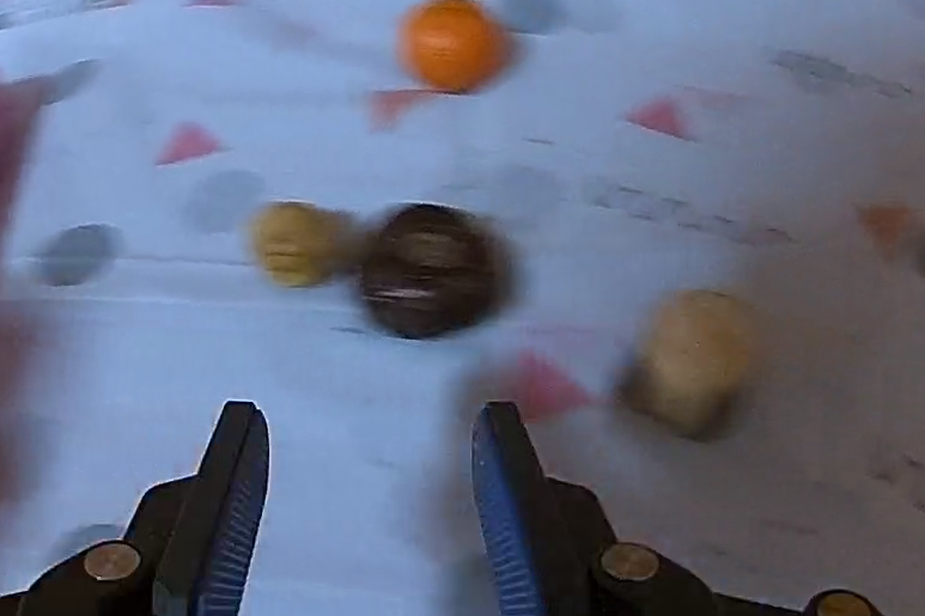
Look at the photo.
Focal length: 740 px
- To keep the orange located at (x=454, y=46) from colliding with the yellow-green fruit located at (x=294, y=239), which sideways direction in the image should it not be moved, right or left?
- Left.
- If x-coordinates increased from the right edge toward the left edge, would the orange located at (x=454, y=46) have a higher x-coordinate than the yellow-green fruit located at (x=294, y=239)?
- No.
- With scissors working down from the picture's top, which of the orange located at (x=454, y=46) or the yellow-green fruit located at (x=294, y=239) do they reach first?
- The orange.
